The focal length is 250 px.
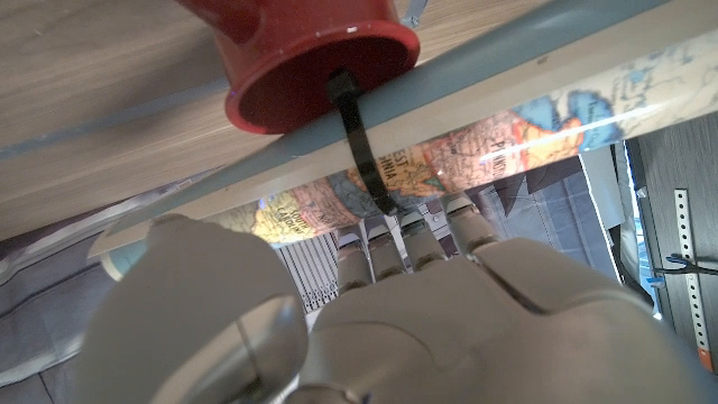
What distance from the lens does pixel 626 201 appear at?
1327mm

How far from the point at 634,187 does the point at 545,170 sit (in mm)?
1252

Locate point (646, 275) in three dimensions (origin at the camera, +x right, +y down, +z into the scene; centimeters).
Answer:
(157.4, 32.4, 134.6)

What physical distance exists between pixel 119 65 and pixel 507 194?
61.8cm

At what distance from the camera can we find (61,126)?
0.645 feet

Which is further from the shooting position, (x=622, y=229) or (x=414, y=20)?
(x=622, y=229)

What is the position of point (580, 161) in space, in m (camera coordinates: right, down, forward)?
(0.482, -0.096, 0.533)

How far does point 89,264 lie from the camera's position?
0.451 m

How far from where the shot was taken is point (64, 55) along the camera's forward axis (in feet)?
0.459

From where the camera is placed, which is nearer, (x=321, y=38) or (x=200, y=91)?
(x=321, y=38)

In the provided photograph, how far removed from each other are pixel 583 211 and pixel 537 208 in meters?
0.102

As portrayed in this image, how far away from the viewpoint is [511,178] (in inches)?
21.40

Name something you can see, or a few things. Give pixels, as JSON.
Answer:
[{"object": "map roll", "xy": [506, 124]}, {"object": "red cup", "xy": [309, 56]}]

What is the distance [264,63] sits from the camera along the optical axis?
3.13 inches

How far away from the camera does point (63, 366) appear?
451mm

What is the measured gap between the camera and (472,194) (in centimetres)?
53.0

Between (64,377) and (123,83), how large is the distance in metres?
0.582
